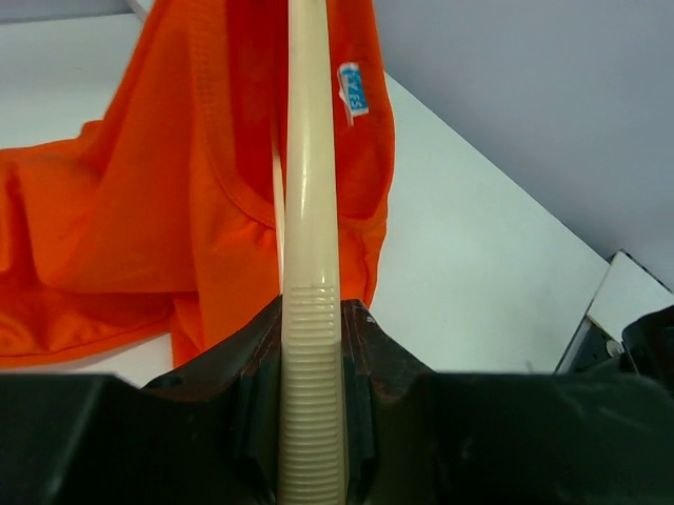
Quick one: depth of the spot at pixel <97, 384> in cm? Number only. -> 3.5
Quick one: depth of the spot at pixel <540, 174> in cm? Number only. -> 65.7
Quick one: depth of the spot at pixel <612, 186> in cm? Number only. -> 59.8
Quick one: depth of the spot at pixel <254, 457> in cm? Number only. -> 7.5
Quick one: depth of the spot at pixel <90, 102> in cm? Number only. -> 44.1
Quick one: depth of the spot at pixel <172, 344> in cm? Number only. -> 32.2
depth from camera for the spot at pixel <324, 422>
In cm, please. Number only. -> 9.2
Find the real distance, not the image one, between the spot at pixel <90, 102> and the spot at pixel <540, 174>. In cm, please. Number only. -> 63.6
